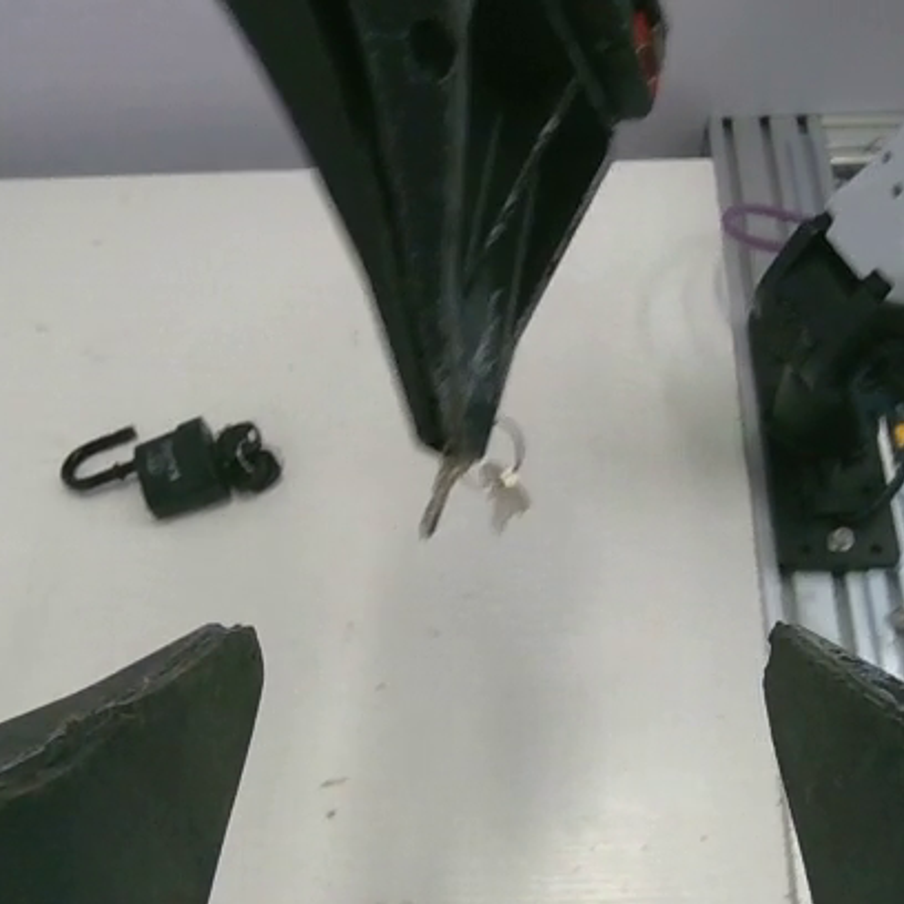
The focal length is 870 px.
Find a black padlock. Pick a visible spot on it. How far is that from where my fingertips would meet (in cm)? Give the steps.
Where the fingertips would meet: at (506, 646), depth ≈ 14.9 cm
Black padlock: at (187, 470), depth ≈ 53.1 cm
Forward = object depth − fingertip depth = 53.1 − 14.9 = 38.2 cm
Right of the fingertips ≈ -19.5 cm
Down from the fingertips ≈ -6.1 cm
Straight-line distance = √(forward² + right² + down²) = √(38.2² + (-19.5)² + (-6.1)²) = 43.3 cm
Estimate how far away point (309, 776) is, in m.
0.463
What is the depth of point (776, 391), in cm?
55.0
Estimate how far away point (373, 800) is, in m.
0.455
